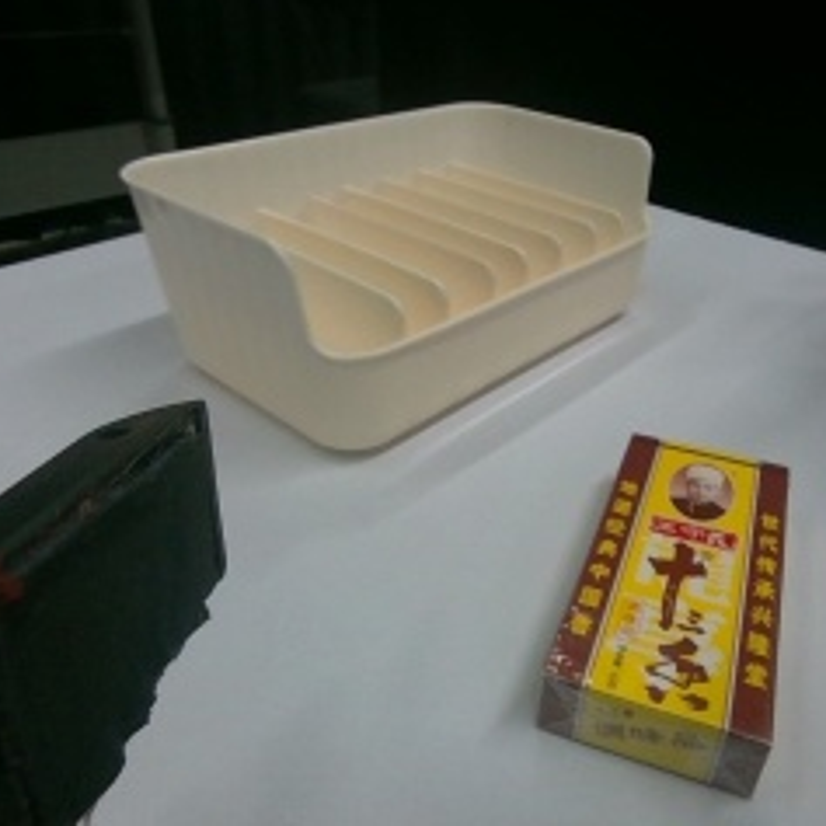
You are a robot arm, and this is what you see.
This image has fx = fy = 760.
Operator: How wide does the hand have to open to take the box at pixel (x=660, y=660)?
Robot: About 57 mm.
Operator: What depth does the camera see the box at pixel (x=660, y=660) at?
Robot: About 200 mm.
